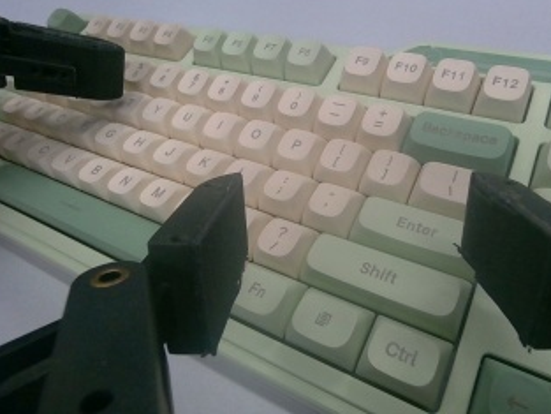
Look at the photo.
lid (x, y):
lid not visible
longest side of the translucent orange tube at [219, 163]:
not visible
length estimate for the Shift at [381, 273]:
0.05 meters
